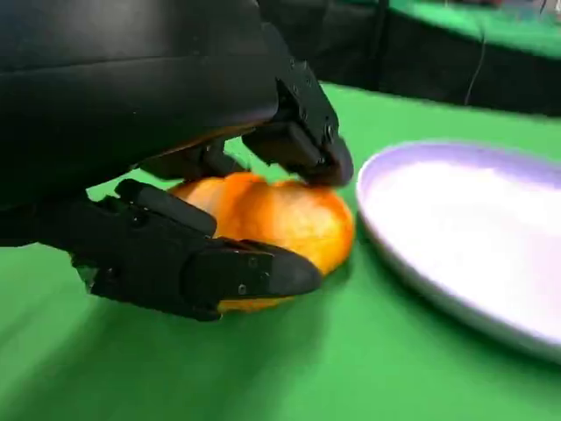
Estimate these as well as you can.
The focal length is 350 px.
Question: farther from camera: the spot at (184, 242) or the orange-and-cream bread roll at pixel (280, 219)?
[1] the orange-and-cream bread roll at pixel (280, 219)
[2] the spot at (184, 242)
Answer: 1

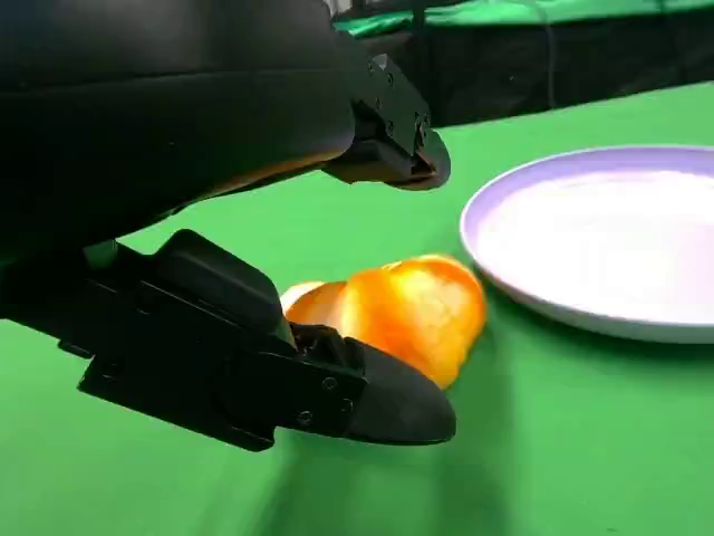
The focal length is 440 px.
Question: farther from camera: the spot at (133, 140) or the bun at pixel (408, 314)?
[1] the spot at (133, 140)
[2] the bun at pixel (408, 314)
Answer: 2

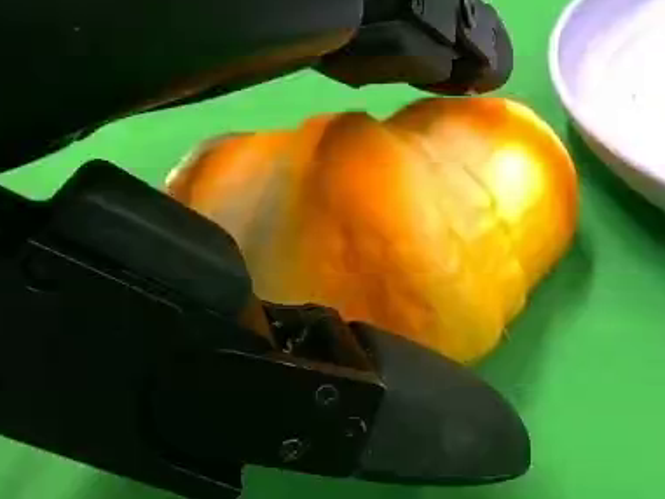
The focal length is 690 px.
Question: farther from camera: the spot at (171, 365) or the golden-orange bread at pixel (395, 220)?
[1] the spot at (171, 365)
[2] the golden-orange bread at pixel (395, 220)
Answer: 2

